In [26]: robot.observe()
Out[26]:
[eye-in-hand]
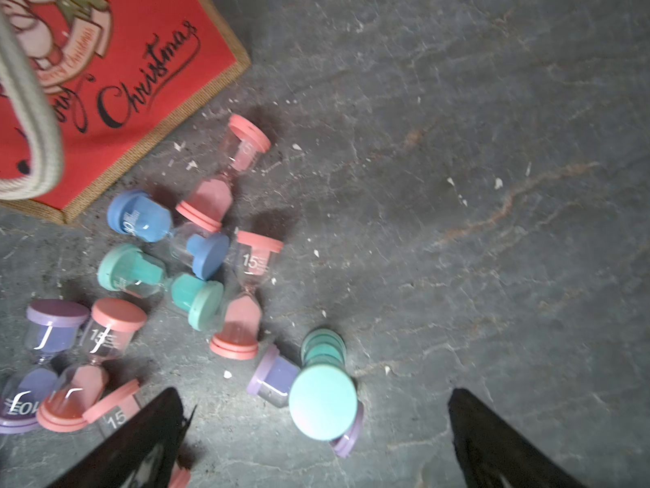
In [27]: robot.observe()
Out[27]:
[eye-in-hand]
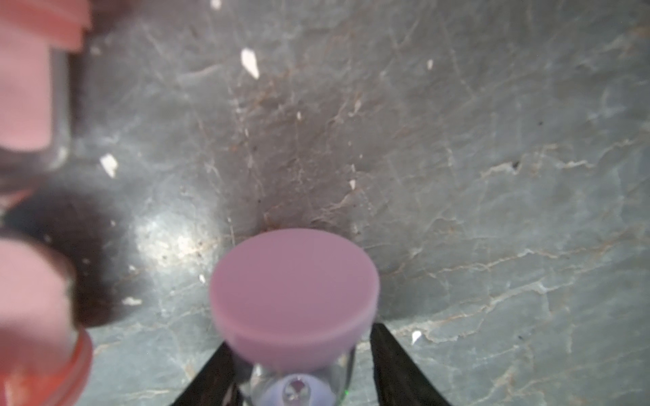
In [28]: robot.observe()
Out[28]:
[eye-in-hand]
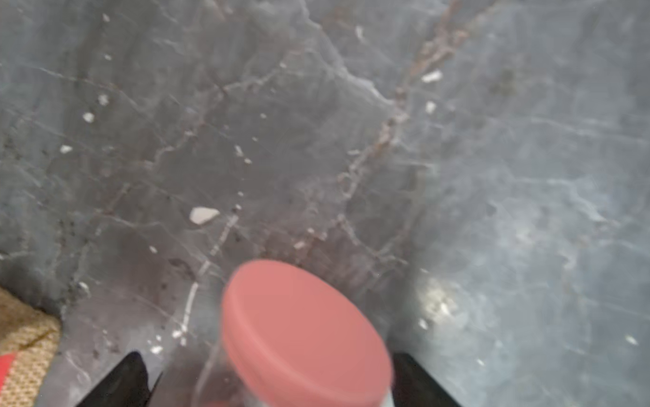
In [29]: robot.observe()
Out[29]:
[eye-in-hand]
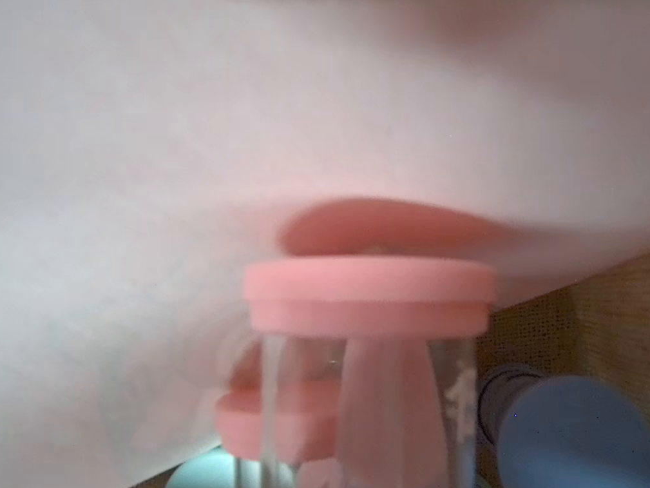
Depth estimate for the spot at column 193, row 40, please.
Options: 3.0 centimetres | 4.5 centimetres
4.5 centimetres
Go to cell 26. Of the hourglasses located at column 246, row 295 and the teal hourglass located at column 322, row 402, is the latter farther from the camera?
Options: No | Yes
No
